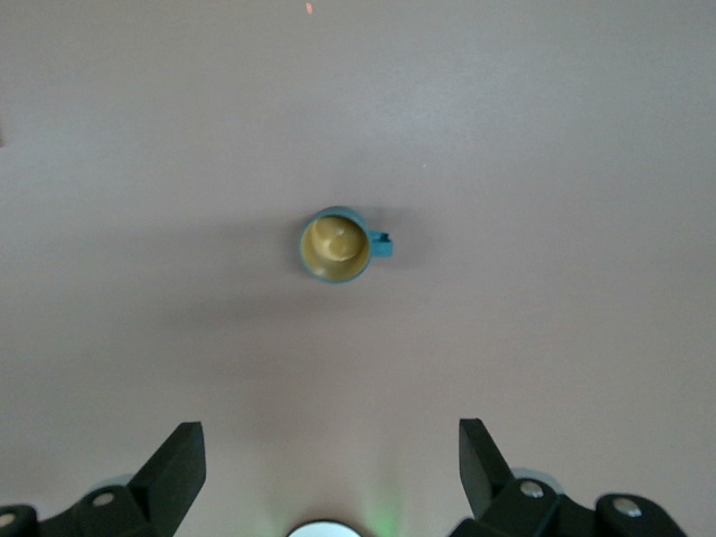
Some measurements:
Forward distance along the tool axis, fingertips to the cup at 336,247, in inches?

16.6 inches

